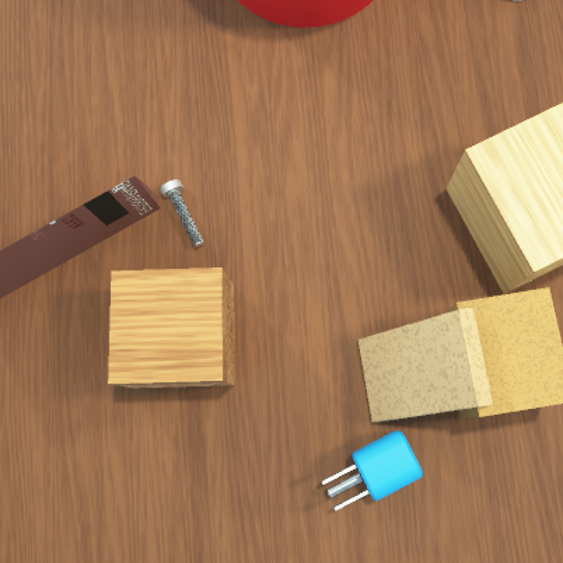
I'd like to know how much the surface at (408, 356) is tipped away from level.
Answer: 58 deg.
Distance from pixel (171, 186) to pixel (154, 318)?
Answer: 0.083 meters.
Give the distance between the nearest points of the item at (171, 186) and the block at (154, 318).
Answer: 0.019 meters.
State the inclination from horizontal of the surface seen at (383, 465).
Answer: 0 deg.
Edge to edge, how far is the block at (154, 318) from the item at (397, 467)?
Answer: 0.063 meters.
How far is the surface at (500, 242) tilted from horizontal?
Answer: 90 deg.
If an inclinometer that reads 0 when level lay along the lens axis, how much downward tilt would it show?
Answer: 80 deg.
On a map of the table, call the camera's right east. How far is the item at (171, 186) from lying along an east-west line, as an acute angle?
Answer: 63 deg.
